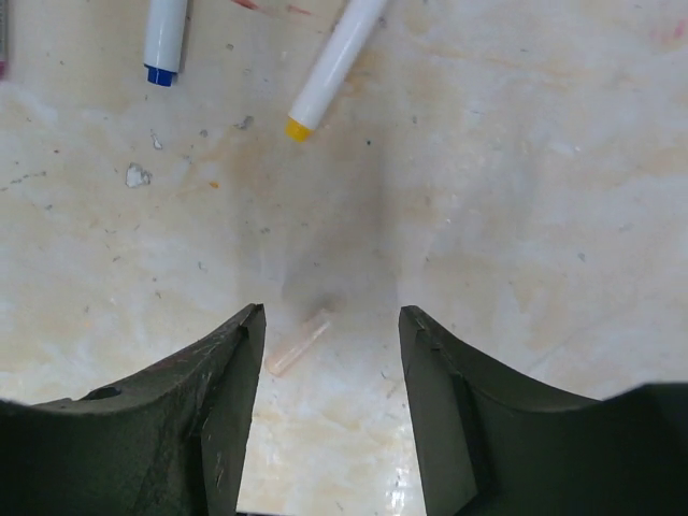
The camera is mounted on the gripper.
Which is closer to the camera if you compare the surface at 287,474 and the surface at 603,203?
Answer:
The surface at 603,203 sits closer.
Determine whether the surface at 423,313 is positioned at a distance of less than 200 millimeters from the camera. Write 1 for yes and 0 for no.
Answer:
1
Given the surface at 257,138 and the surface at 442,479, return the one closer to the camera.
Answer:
It looks like the surface at 442,479 is nearer.
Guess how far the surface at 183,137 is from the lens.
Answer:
Somewhere near 141 millimeters.
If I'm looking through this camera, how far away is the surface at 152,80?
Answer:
Roughly 128 millimeters from the viewpoint.
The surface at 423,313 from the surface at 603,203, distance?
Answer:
Straight line: 77 millimeters.
